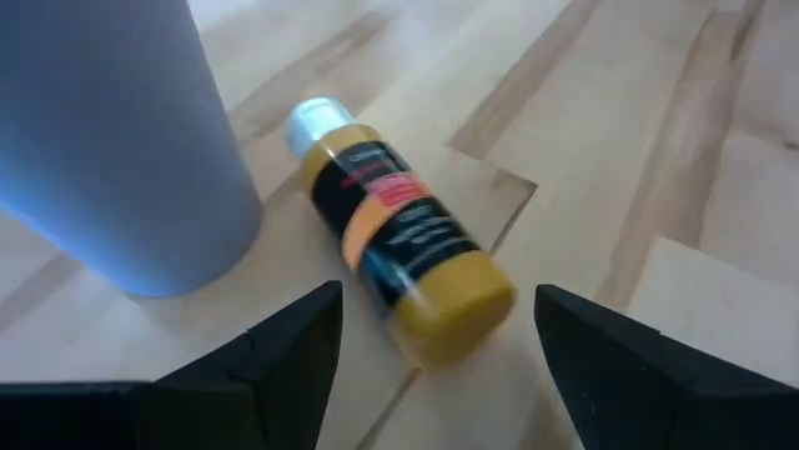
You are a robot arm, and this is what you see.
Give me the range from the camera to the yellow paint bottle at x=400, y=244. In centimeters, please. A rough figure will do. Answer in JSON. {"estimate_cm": 11}
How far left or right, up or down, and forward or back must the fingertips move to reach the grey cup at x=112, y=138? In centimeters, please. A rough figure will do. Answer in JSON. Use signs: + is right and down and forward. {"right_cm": -7, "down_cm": -4, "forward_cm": -1}
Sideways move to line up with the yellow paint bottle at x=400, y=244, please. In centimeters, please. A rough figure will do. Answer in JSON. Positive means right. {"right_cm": -1}
